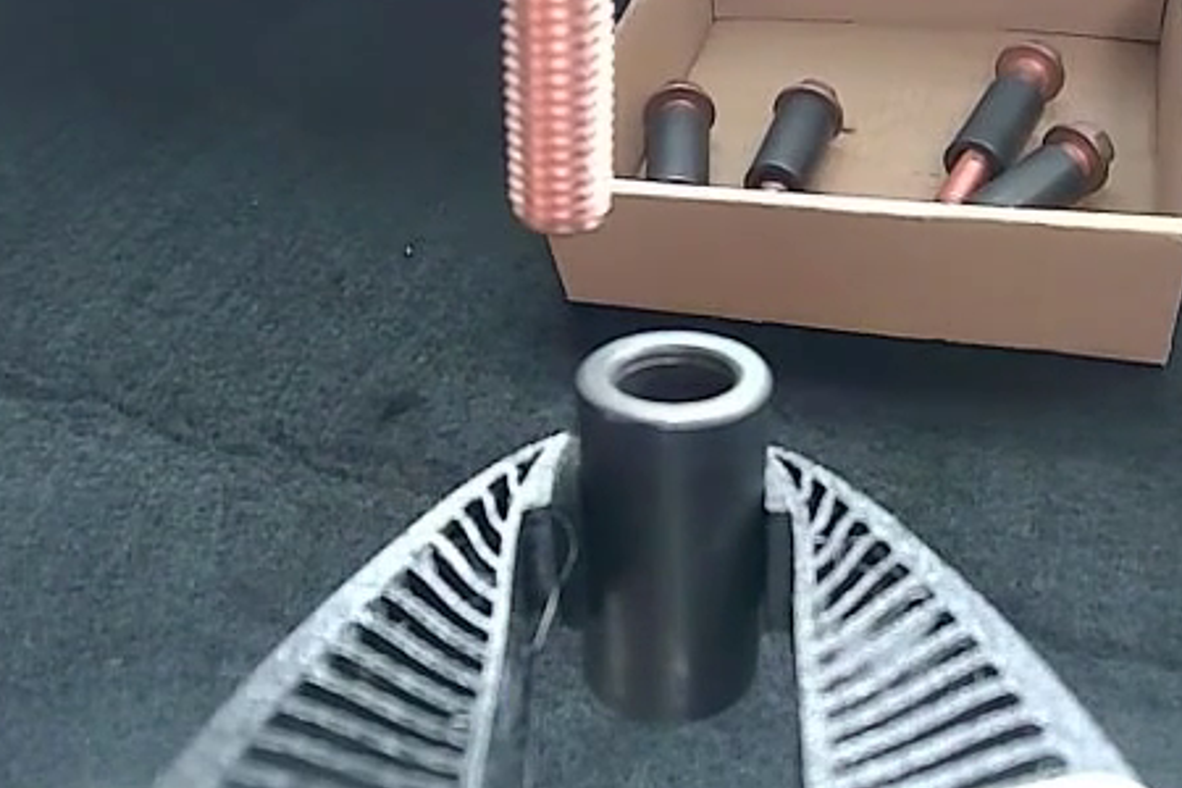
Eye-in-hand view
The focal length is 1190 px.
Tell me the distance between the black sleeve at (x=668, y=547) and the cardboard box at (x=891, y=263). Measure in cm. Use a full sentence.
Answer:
The distance from the black sleeve to the cardboard box is 16.9 centimeters.
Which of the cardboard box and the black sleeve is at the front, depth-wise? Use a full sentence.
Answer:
Between the black sleeve and the cardboard box, the nearer to the camera turns out to be the black sleeve.
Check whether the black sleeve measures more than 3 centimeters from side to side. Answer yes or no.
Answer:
No
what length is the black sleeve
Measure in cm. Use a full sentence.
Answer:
Physically, the black sleeve is about 4.0 centimeters in length.
